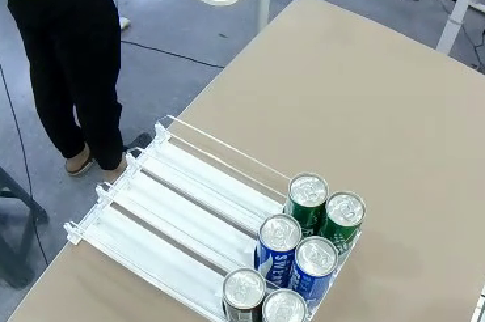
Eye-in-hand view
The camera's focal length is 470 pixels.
distance from camera to the green can located at <308, 189>	59.5 centimeters
distance between the green can located at <308, 189> and the rack located at <177, 220>	22.9 centimeters
width across the blue-white can located at <279, 234>	4.5 centimeters
camera range to the rack located at <177, 220>	71.2 centimeters
